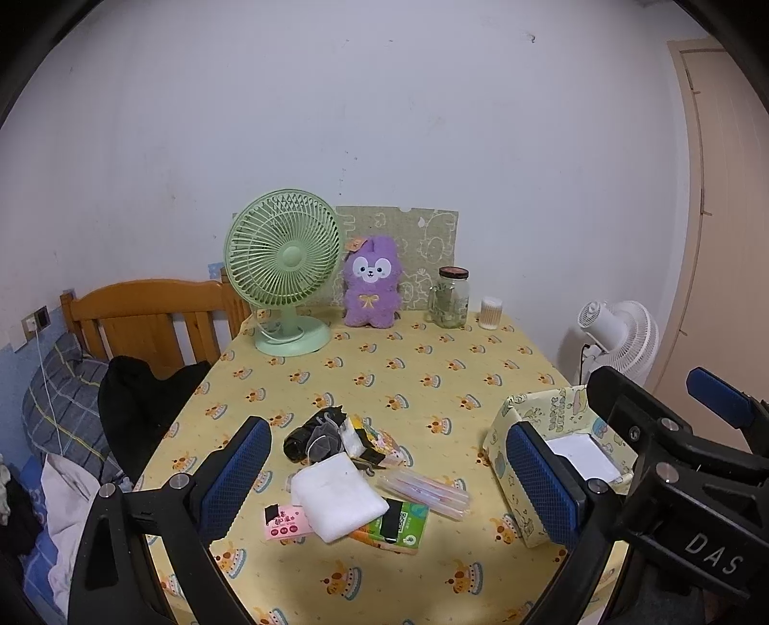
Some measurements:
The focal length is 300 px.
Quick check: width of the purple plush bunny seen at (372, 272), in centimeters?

12.2 centimeters

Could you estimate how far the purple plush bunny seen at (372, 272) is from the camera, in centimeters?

67.6 centimeters

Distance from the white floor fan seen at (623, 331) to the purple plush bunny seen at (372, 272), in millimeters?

745 millimeters

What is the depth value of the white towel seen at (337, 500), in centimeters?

25.0 centimeters

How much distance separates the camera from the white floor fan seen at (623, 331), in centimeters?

67.3 centimeters

